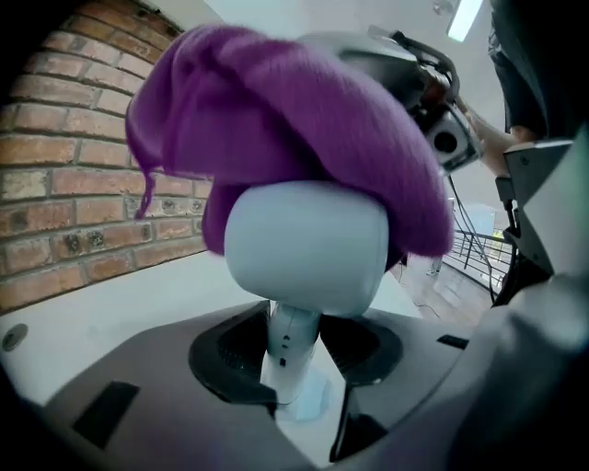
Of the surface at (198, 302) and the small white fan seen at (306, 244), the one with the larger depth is the surface at (198, 302).
